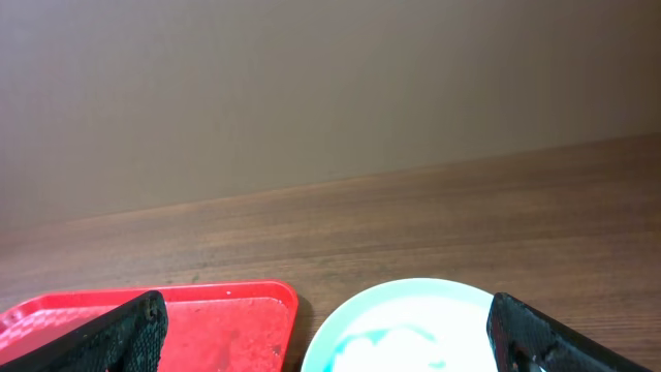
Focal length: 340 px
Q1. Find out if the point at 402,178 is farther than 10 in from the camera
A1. yes

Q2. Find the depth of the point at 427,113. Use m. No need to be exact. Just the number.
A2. 0.56

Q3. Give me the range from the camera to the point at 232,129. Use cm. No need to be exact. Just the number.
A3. 60

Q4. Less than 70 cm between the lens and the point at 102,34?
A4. yes

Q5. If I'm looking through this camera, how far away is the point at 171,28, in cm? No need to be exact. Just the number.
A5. 53

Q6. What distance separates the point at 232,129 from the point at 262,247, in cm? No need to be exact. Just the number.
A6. 24

